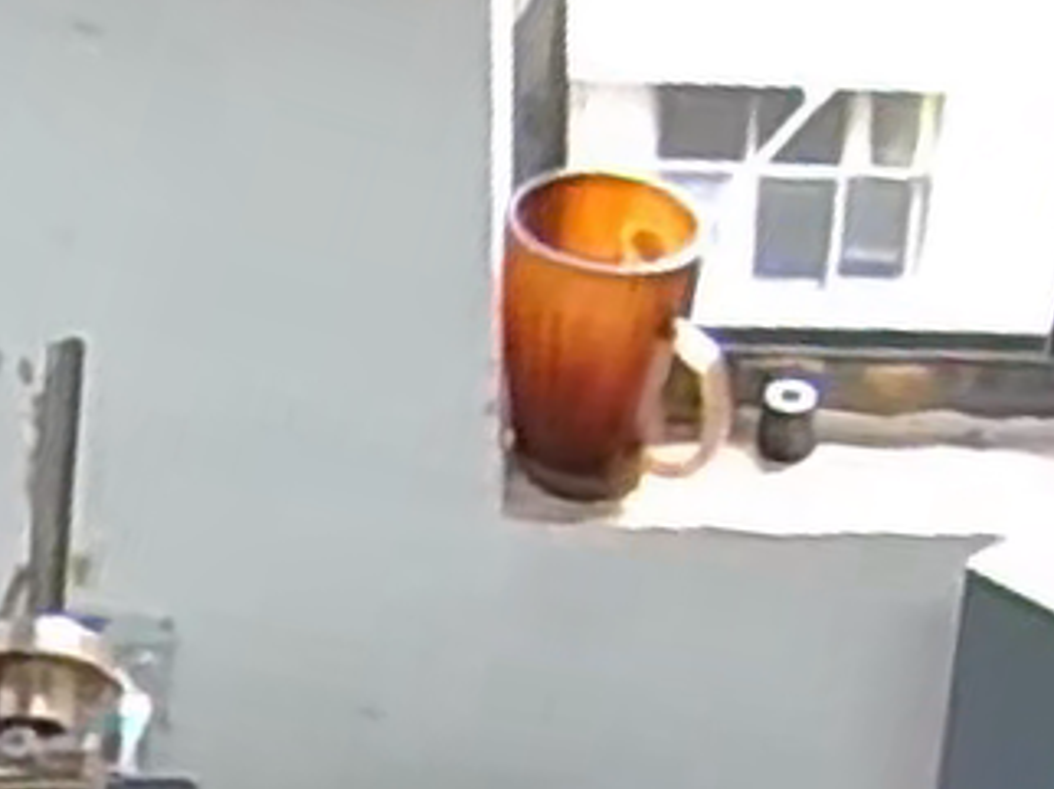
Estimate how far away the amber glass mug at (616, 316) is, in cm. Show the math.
Endpoints: (610, 170), (610, 503)
Real size ≈ 13.8 cm
Apparent size = 503 - 170 = 333 px
Focal length ≈ 2240 px
Depth = focal length * real size / apparent size = 2240 * 13.8 / 333 = 92.8 cm
